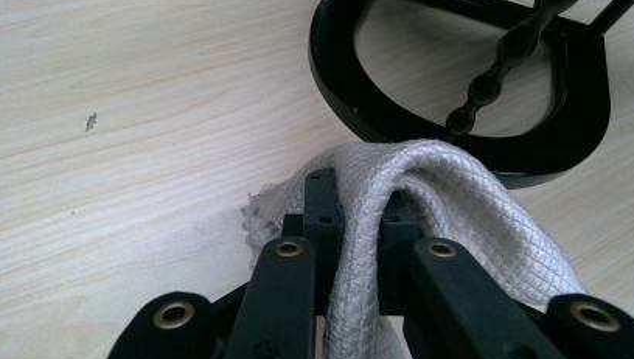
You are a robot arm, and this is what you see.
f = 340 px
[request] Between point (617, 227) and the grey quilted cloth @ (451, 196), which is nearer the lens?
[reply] the grey quilted cloth @ (451, 196)
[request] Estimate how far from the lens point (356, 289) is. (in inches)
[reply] around 3.1 in
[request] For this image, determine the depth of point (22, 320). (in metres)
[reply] around 0.177 m
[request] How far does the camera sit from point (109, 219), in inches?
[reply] around 8.2 in
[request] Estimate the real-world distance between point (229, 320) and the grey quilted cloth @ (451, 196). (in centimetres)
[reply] around 7.7 cm
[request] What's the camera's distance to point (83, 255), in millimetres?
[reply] around 196 mm
